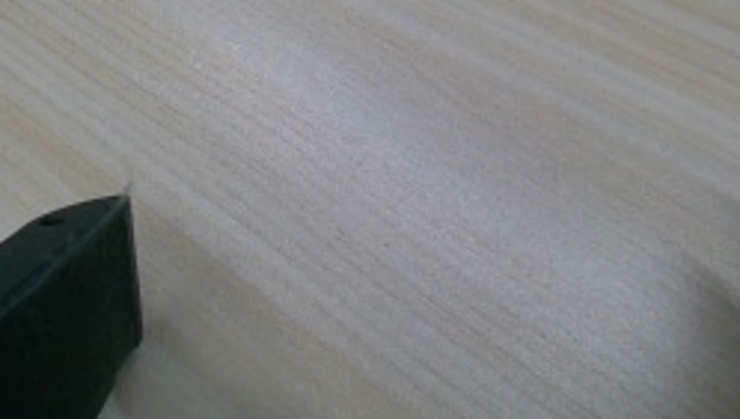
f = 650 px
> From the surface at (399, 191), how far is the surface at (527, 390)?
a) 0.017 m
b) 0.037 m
b)
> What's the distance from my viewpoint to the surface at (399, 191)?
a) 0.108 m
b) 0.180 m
a)
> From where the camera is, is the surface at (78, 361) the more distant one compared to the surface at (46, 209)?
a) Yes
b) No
b)
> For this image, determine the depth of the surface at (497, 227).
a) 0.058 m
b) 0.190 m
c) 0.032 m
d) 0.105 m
d)
